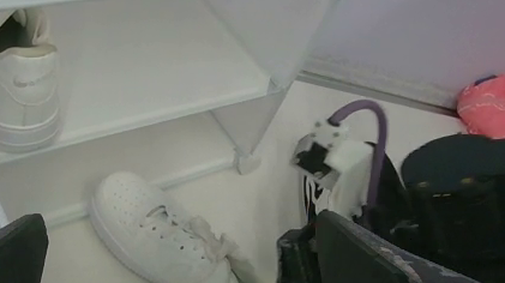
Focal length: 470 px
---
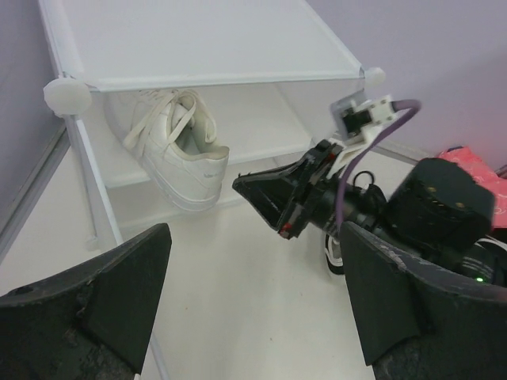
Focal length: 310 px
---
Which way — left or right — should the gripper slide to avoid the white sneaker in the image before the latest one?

right

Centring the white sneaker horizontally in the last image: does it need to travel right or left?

right

